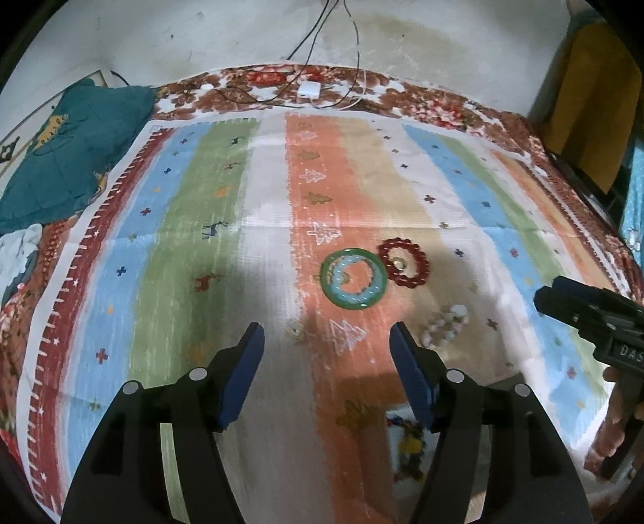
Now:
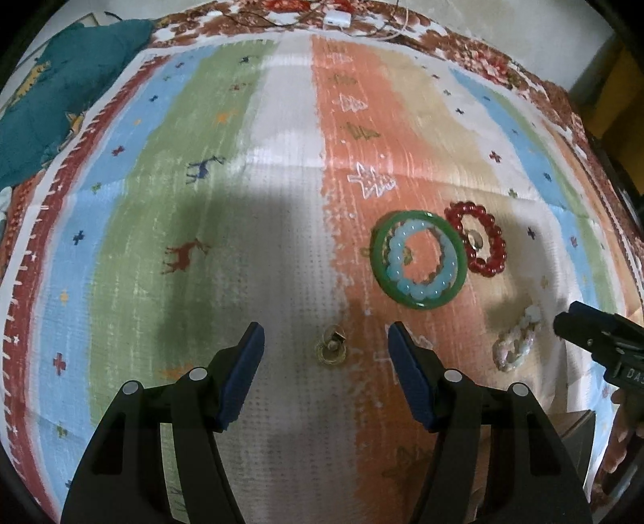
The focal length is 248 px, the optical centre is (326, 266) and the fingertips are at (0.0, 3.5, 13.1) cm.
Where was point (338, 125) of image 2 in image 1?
[302, 195]
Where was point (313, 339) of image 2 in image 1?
[283, 327]
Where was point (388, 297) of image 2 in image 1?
[331, 303]
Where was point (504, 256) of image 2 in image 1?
[427, 272]
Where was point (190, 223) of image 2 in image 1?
[207, 264]
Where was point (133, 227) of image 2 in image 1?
[166, 264]
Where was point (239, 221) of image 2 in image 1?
[239, 262]
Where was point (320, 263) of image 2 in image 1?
[288, 285]
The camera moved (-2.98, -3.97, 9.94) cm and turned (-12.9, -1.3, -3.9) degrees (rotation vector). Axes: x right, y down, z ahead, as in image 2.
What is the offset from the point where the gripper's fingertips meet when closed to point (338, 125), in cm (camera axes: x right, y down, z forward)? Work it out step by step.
Match in image 1: (302, 195)
Lens distortion: too large to triangulate
Estimated depth ≈ 22.3 cm
Right of the camera ≈ 1.3 cm
Down from the camera ≈ -14.3 cm
From the fingertips = (right, down, depth) - fingertips = (1.3, -14.3, 22.3) - (0.0, 3.5, 13.1) = (1.3, -17.8, 9.2) cm
Between the fingers? no
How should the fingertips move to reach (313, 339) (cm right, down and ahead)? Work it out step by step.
Match in image 1: (283, 327)
Lens distortion: small
With the camera's turn undone = (283, 327) rotated by (12.9, 1.3, 3.9) degrees = (288, 267)
Disparity in y = 267 - 339 = -72 px
Pixels from centre = 267 - 266 = 1 px
Depth = (focal length * move down - pixels from centre * move ahead) / disparity = (248 * (-3.97) - 1 * 9.94) / (-72) = (-984.56 - 9.94) / (-72) = -994.5 / (-72) = 13.8 cm
Right of the camera = (x - centre x) * depth / focal length = (313 - 326) * 13.8 / 248 = -0.7 cm
Down from the camera = (y - centre y) * depth / focal length = (339 - 266) * 13.8 / 248 = 4.1 cm
From the fingertips = (right, down, depth) - fingertips = (-0.7, 4.1, 13.8) - (0.0, 3.5, 13.1) = (-0.7, 0.6, 0.7) cm
Between the fingers? maybe
